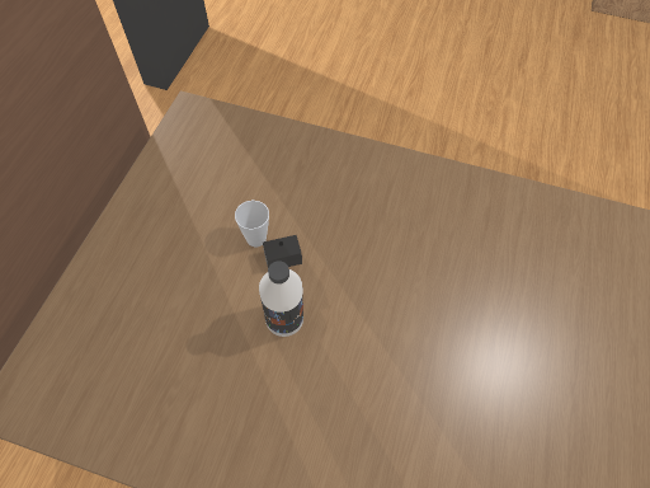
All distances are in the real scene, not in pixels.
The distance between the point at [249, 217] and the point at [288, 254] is 11 cm.
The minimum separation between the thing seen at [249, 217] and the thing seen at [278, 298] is 11 cm.
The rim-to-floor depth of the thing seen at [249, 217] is 8 cm.
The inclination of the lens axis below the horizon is 60 degrees.
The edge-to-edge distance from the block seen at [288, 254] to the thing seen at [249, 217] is 1 cm.
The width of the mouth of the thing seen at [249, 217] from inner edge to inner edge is 6 cm.
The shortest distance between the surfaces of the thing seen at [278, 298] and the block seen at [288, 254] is 6 cm.
